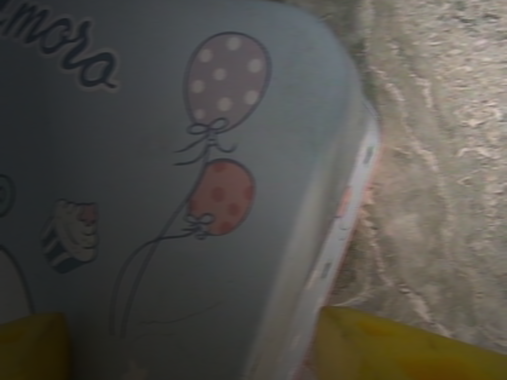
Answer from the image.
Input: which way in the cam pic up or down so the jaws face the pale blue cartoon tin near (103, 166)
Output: Up
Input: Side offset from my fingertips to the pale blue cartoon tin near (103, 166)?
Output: Left by 1.7 centimeters
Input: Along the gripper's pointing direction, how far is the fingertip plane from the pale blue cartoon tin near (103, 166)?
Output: About 1.2 centimeters
